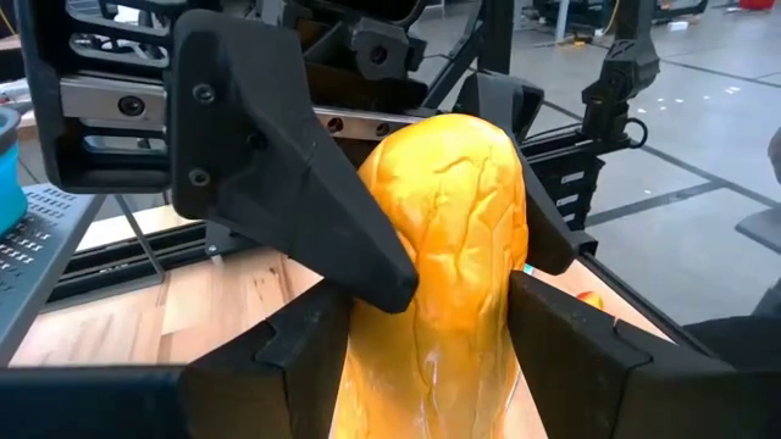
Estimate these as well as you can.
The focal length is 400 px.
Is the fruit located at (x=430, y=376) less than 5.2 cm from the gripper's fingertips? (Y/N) Y
